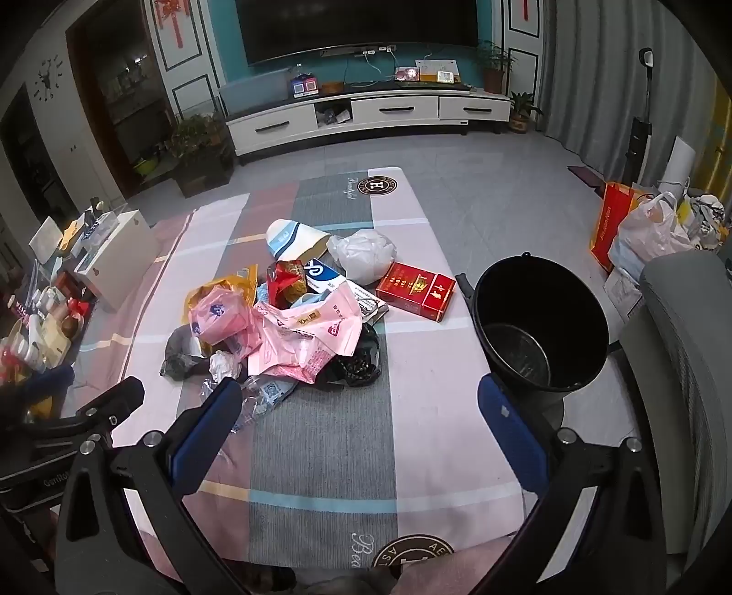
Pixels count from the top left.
[INFO] the spot at pixel x=504, y=282 camera depth: 16 inches
[INFO] range to the spot at pixel x=544, y=157: 61 inches
[INFO] the spot at pixel x=456, y=334/the spot at pixel x=196, y=105 closer to camera: the spot at pixel x=456, y=334
[INFO] line length the spot at pixel x=196, y=105 to the spot at pixel x=456, y=334: 93 inches
[INFO] distance from camera to the spot at pixel x=336, y=456: 10 inches
[INFO] nearest pick (the spot at pixel x=314, y=520, the spot at pixel x=362, y=167): the spot at pixel x=314, y=520
